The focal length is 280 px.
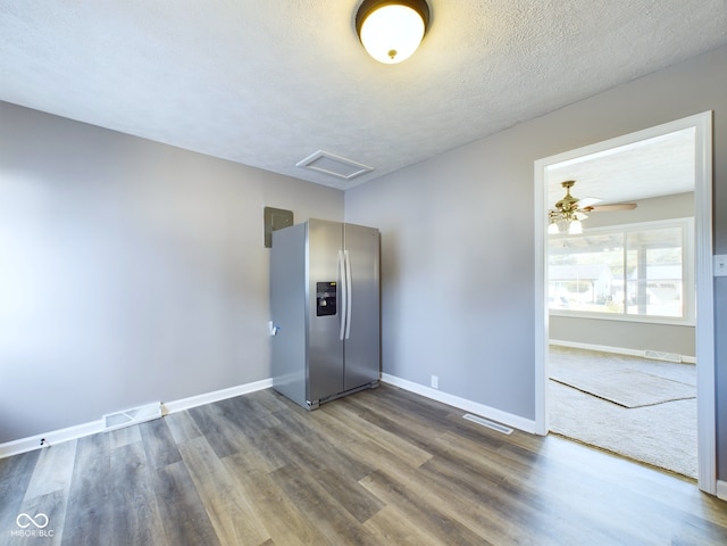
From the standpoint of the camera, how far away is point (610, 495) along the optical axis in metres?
1.68

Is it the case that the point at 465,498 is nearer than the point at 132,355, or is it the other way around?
the point at 465,498

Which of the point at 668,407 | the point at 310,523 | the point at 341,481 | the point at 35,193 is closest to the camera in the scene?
the point at 310,523

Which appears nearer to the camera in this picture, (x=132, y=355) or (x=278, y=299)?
(x=132, y=355)

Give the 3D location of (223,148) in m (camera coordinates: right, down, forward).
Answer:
(-1.45, -1.28, 2.89)

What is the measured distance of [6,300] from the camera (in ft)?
6.85

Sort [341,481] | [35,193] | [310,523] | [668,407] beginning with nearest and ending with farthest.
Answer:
[310,523]
[341,481]
[35,193]
[668,407]

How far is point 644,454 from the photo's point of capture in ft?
6.72

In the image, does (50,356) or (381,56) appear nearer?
(381,56)

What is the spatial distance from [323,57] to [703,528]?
330 centimetres

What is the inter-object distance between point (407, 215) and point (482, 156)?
101cm

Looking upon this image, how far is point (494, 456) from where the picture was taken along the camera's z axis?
205 centimetres

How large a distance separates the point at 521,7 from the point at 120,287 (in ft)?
11.5

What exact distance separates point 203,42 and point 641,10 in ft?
7.56

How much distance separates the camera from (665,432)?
2.32 metres

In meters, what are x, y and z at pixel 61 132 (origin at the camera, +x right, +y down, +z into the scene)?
(-2.49, -1.16, 2.31)

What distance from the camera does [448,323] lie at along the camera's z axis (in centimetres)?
295

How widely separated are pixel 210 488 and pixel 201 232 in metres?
2.30

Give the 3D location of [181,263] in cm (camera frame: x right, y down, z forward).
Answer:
(-186, -10, 285)

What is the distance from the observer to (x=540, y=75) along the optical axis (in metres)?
1.86

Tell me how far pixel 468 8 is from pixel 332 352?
2.79 metres

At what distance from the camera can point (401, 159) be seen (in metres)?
3.18

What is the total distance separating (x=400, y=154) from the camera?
304 cm
